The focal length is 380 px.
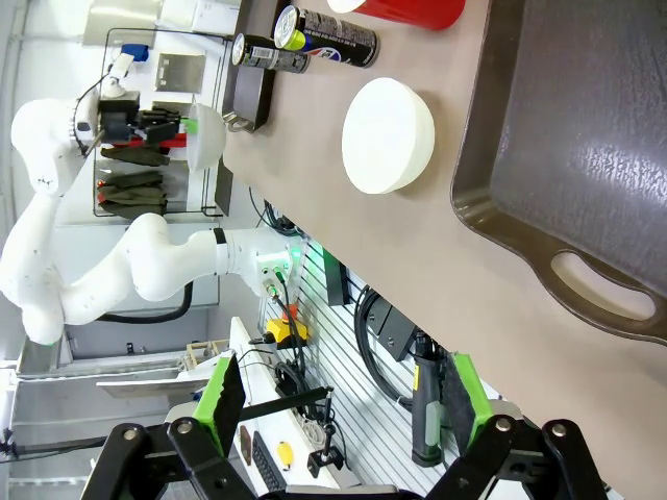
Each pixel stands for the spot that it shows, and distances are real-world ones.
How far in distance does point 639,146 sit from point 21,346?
15.806 feet

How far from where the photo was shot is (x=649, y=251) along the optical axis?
0.586ft

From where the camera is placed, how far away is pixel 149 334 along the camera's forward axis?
13.821 feet

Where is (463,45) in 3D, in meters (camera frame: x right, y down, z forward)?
(0.119, -0.197, 0.297)

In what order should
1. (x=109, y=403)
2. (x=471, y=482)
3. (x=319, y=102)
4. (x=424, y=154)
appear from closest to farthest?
(x=471, y=482) → (x=424, y=154) → (x=319, y=102) → (x=109, y=403)

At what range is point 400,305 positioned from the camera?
15.73 inches

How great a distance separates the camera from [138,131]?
54.0cm

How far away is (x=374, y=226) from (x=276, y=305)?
0.620 m

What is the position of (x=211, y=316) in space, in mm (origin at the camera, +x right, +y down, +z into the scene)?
(-1542, 728, 4521)

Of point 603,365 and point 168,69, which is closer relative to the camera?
point 603,365

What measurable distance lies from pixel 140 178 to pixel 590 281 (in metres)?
3.919

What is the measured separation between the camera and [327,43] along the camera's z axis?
1.211ft

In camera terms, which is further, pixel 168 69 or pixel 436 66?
pixel 168 69

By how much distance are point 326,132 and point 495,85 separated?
0.296m

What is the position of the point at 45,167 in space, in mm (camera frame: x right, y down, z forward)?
(-475, -149, 479)

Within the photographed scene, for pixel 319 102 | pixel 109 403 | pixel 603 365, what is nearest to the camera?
pixel 603 365

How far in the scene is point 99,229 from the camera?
3.506 metres

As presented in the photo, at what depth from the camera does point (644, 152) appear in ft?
0.573

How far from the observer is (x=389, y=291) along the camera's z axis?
1.359 ft

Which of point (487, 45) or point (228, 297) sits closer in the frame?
point (487, 45)

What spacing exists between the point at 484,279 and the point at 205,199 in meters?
3.746

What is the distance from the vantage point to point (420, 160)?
316 millimetres

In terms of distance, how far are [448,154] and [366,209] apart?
0.141 metres
